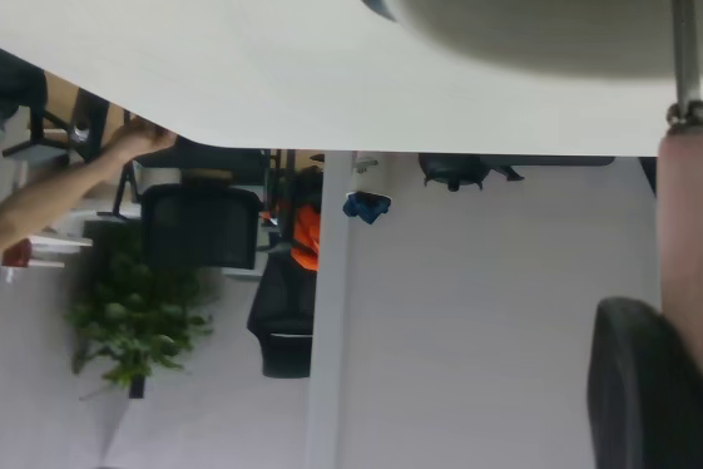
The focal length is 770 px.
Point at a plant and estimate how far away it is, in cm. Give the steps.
Location: (133, 319)
Edges: (86, 287), (192, 343)
Size in pixels = √((192 − 86)² + (343 − 287)²) = 120 px
Real size ≈ 59.7 cm
Distance = focal length × real size ÷ size in pixels = 770 × 59.7 ÷ 120 = 383.1 cm
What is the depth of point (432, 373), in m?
1.43
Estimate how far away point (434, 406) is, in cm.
141.8
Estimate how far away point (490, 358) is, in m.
1.41
